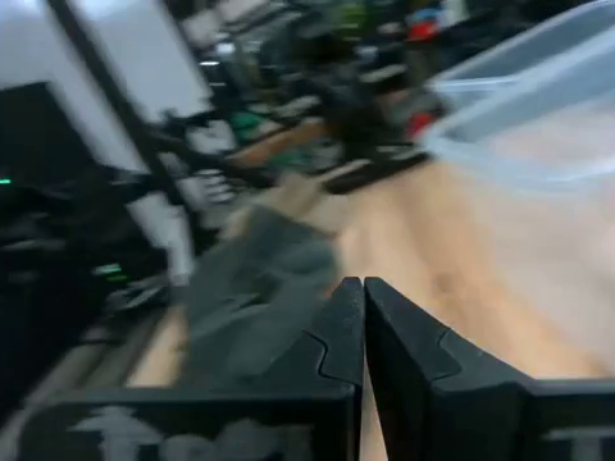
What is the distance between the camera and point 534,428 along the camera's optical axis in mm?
34

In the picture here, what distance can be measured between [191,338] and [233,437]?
1.409ft

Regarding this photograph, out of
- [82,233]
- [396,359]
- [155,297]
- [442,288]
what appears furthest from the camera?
[82,233]

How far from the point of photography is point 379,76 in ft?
1.860

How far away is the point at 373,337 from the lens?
0.291 ft

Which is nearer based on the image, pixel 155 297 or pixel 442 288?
pixel 442 288

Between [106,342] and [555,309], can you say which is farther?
[106,342]

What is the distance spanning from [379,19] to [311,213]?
0.315 m

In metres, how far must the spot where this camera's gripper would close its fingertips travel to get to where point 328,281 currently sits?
0.374

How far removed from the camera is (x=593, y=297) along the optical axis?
0.297m

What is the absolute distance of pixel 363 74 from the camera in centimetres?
56.3

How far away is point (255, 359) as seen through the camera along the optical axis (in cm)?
38.1

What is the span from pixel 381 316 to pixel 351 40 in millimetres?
527

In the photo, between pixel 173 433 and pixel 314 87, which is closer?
pixel 173 433

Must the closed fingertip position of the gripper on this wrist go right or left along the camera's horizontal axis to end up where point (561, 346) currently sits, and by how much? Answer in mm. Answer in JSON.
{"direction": "right", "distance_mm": 158}

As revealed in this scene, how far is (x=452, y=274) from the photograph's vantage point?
39.8 cm

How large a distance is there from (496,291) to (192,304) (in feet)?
1.307

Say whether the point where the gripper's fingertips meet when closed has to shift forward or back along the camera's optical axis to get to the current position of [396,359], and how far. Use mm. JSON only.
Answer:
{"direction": "back", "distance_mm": 35}

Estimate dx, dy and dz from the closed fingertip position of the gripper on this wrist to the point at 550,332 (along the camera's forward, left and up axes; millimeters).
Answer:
(180, -158, -54)

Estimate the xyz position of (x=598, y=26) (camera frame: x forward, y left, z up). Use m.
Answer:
(0.491, -0.360, 0.253)

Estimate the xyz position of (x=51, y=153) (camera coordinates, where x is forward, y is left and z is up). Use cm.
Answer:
(88.4, 52.6, 16.0)

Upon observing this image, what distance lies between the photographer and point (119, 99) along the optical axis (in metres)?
0.708

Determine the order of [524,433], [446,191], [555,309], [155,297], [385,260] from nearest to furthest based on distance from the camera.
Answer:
[524,433] → [555,309] → [385,260] → [446,191] → [155,297]

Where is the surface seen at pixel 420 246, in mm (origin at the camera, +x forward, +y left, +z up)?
(472, -130, -18)

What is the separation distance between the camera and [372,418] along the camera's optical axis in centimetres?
29.7

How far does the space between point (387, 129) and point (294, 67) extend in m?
0.230

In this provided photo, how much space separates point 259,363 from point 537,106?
0.327m
